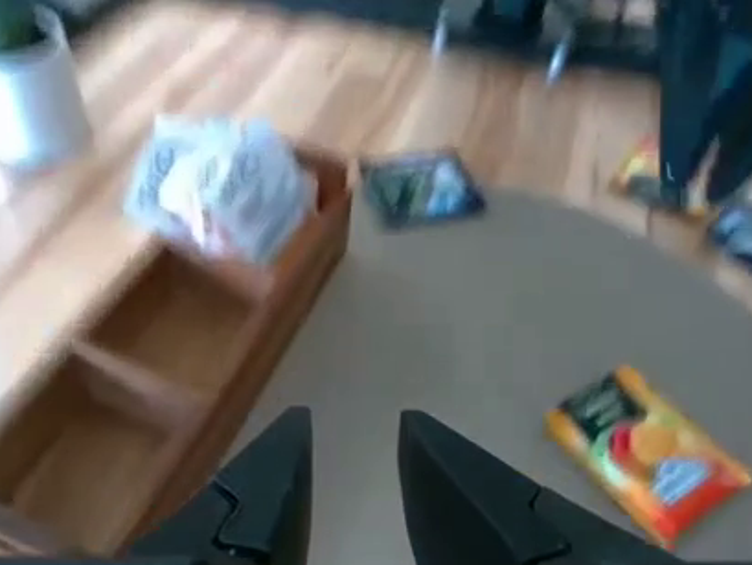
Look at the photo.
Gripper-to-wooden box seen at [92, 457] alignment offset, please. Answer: 11.2 cm to the left, 9.2 cm down
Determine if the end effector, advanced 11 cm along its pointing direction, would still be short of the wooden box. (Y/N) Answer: Y
